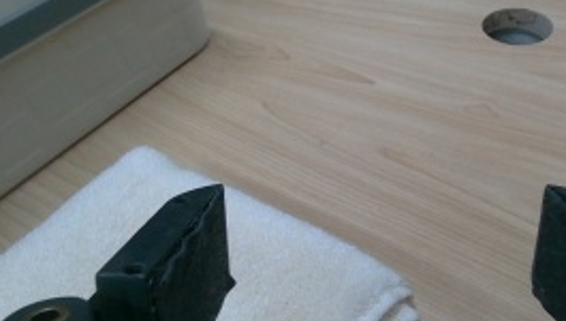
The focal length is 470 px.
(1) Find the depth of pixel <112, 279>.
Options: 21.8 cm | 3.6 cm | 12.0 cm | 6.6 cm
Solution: 6.6 cm
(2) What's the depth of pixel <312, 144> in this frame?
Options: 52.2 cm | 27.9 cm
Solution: 27.9 cm
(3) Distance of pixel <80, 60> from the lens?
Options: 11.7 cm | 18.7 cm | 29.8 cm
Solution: 29.8 cm
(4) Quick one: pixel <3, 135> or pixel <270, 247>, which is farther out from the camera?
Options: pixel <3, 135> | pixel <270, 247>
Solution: pixel <3, 135>
